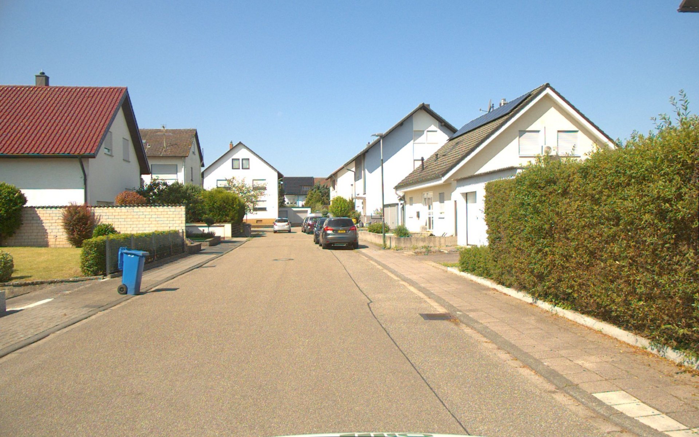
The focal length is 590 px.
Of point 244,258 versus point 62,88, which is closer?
point 244,258

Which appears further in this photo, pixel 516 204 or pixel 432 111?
pixel 432 111

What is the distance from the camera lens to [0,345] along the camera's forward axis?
752cm

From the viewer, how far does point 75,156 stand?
89.0ft

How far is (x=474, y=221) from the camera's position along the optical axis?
25563 mm

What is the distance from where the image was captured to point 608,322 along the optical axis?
746cm

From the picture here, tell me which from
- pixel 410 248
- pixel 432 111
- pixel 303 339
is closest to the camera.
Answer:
pixel 303 339

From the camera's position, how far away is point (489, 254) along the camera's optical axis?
493 inches

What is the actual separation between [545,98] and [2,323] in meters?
26.9

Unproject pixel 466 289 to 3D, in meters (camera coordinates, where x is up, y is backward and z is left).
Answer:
(-1.44, -11.99, -2.26)

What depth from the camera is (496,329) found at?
7.97 meters

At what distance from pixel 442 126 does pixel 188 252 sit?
3654cm

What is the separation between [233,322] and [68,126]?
80.6 ft

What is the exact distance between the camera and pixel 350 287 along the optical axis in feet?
42.3

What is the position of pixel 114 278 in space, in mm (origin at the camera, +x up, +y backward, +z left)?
(-1575, -15426, 6307)

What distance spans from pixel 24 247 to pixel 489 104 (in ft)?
92.2

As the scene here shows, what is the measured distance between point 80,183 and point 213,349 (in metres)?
24.0

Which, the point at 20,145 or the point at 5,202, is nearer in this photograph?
the point at 5,202

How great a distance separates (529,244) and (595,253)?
2060 mm

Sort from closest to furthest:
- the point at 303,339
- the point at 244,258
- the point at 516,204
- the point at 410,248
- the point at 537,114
the point at 303,339 < the point at 516,204 < the point at 244,258 < the point at 410,248 < the point at 537,114

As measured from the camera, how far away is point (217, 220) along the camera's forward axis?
4700 cm

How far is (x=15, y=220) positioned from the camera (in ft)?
78.7

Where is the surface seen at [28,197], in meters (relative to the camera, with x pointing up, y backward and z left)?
(0.80, -27.55, 15.30)
